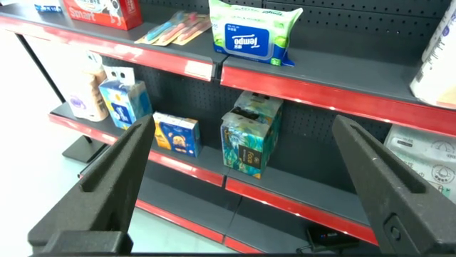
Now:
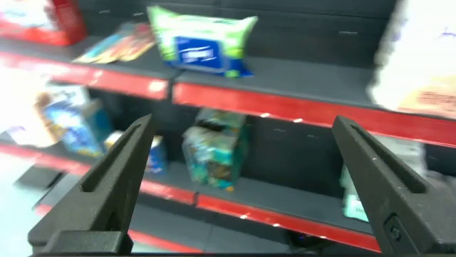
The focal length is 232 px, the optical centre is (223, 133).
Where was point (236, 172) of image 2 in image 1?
[265, 160]
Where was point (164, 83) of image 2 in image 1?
[212, 66]
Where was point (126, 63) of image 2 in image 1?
[177, 47]
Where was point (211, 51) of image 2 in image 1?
[255, 39]
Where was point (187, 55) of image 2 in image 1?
[236, 41]
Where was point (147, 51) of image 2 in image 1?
[196, 37]
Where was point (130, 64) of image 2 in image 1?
[181, 48]
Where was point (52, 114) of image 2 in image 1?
[104, 92]
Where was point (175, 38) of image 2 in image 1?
[227, 25]
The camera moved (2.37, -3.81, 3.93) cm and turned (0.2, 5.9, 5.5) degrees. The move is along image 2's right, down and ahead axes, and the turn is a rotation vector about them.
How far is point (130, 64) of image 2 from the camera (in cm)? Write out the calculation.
In image 1: (181, 48)
Lens distortion: small
Corrected for the turn = (181, 48) rotated by (-0.2, -5.9, -5.5) degrees = (148, 52)
Shift in x = 148 − 130 = 18 px
Pixels from centre = 148 − 223 = -75 px
Depth = (focal length × move right − pixels from centre × move ahead) / shift = (232 × 2.37 − (-75) × 3.93) / 18 = (549.84 − (-294.75)) / 18 = 844.59 / 18 = 46.9 cm
